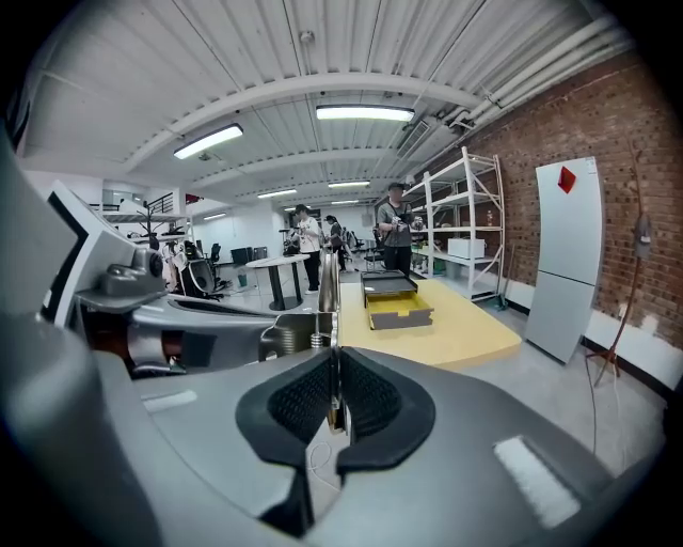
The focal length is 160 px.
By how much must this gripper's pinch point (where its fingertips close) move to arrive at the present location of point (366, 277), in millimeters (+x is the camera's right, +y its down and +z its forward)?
(246, 30, 1449)

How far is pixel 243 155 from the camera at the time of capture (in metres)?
5.648

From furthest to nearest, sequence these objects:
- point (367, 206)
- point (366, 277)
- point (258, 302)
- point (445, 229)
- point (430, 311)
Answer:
point (367, 206)
point (258, 302)
point (445, 229)
point (366, 277)
point (430, 311)

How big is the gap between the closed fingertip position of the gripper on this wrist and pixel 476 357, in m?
0.907

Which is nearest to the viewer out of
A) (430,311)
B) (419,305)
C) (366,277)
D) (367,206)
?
(430,311)

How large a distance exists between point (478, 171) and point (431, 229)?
2539 millimetres

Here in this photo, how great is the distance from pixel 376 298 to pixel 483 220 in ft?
17.833

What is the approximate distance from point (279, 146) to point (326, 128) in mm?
2214

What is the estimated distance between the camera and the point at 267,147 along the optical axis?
18.282ft

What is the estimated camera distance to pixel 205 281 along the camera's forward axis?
4015 millimetres

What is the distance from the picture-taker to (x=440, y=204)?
15.830 ft

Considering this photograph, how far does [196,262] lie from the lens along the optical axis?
3.850 metres

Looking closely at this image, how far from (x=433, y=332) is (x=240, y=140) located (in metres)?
7.817

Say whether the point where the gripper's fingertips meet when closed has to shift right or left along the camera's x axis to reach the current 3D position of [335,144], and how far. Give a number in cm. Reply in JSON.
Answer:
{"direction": "left", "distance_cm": 27.7}

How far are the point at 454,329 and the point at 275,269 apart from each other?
16.201ft

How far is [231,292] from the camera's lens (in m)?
7.280

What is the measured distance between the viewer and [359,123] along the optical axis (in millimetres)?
4704

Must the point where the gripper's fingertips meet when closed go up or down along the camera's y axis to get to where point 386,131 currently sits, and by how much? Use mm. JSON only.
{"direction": "up", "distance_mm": 5558}

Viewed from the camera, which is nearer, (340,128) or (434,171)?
(340,128)

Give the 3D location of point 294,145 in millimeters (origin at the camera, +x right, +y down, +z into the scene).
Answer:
(-2067, -5288, 5817)

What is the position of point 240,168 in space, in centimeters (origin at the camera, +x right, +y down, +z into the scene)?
(-506.1, -501.4, 651.3)

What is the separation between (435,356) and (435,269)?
6426 mm

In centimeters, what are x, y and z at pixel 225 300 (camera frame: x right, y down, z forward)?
(-511.5, 141.1, 613.7)

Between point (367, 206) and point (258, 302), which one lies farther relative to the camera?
point (367, 206)

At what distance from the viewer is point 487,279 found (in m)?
4.221

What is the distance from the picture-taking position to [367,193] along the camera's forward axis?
11.306 m

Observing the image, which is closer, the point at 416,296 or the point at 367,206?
the point at 416,296
